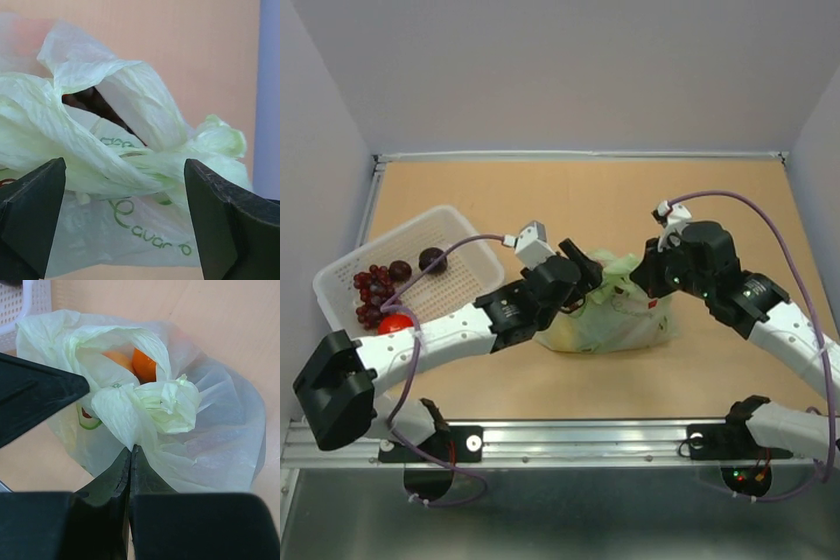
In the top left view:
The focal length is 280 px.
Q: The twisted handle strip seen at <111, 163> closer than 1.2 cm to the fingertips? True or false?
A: False.
